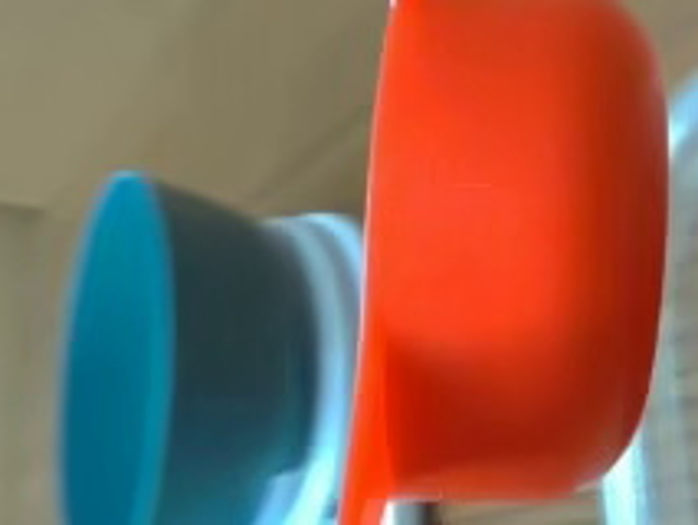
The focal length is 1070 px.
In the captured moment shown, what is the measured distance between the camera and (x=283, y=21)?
0.58m

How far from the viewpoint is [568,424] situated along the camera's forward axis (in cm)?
9.7

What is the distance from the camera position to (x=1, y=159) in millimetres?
1025

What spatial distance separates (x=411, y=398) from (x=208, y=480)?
0.28 metres

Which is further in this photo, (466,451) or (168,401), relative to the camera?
(168,401)

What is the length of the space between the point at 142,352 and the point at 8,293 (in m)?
0.77

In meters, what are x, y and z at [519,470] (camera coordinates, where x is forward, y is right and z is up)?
(0.099, 0.016, -0.020)

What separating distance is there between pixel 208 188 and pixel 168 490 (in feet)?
1.10

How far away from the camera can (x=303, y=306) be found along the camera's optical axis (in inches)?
15.64

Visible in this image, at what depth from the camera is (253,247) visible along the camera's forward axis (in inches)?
15.65

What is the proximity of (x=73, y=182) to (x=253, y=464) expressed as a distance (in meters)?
0.72

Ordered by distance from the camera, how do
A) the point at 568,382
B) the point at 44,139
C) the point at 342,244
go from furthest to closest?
the point at 44,139, the point at 342,244, the point at 568,382

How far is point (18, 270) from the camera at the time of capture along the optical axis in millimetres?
1223

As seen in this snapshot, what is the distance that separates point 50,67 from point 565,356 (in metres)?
0.79

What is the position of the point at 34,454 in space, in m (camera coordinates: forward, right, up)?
(1.065, -0.313, -0.192)

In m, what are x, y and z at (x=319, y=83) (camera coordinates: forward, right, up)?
(0.529, -0.014, 0.087)

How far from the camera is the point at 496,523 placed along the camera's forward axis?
0.35 m

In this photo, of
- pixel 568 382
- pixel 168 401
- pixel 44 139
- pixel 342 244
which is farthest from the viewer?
pixel 44 139

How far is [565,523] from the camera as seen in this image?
31.9cm

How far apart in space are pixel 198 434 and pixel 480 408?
0.890ft

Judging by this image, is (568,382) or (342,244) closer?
(568,382)

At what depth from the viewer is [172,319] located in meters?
0.35

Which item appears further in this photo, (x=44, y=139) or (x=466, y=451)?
(x=44, y=139)
